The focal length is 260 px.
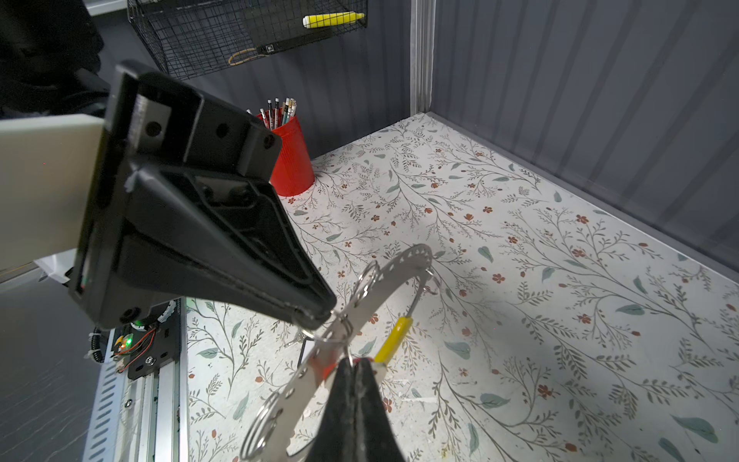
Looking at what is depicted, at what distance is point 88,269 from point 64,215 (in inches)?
0.85

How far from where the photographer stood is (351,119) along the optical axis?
756 millimetres

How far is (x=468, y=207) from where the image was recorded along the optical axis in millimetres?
500

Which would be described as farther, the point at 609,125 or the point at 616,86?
the point at 609,125

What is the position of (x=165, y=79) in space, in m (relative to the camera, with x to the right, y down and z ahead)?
(-0.072, -0.052, 0.098)

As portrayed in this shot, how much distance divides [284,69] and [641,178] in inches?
28.21

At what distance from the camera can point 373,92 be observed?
0.740m

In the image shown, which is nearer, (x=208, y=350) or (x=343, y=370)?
(x=343, y=370)

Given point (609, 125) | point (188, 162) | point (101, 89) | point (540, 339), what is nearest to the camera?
point (188, 162)

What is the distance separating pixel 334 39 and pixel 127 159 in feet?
2.168

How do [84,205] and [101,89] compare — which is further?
[101,89]

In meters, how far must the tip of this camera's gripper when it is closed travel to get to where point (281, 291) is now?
0.038

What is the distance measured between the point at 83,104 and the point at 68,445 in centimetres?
45.4

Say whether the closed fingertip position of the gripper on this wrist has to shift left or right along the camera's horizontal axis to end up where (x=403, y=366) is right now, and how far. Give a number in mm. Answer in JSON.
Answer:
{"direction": "right", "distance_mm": 63}

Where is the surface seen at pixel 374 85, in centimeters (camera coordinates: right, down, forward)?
(5.2, -36.9, 73.1)

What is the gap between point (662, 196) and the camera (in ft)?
1.338

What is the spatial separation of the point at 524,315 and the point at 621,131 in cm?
33.5

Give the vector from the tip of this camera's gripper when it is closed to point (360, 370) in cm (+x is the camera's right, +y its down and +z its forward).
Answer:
(0.3, -0.6, -1.1)

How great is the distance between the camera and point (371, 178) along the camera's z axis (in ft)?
2.003

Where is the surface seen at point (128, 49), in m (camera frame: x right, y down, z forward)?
(-0.432, -0.313, 0.492)

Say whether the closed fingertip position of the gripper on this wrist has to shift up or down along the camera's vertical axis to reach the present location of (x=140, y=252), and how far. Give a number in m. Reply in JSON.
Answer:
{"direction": "up", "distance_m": 0.041}

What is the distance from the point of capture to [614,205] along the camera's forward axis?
47.0 centimetres

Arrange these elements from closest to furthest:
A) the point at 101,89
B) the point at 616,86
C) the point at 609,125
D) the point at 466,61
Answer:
the point at 101,89
the point at 616,86
the point at 609,125
the point at 466,61

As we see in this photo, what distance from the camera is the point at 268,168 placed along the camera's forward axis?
14.5cm

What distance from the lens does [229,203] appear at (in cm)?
12.5

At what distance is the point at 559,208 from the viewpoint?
463mm

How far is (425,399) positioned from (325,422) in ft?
0.988
